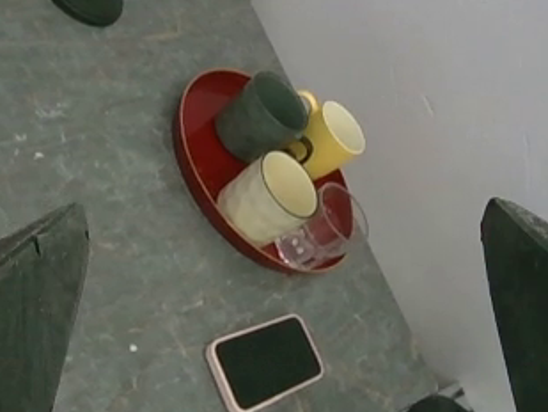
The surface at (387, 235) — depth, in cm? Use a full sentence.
In this image, the depth of the surface at (387, 235) is roughly 104.9 centimeters.
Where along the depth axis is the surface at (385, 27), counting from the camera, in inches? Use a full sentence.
The surface at (385, 27) has a depth from the camera of 41.0 inches.
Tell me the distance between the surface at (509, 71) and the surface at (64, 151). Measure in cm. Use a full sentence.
The segment joining the surface at (509, 71) and the surface at (64, 151) has a length of 59.2 centimeters.
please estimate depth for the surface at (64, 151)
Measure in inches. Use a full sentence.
The camera sees the surface at (64, 151) at a depth of 27.4 inches.
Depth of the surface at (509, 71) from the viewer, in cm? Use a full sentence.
The camera sees the surface at (509, 71) at a depth of 92.5 centimeters.
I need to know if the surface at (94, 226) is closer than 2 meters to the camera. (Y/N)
Y
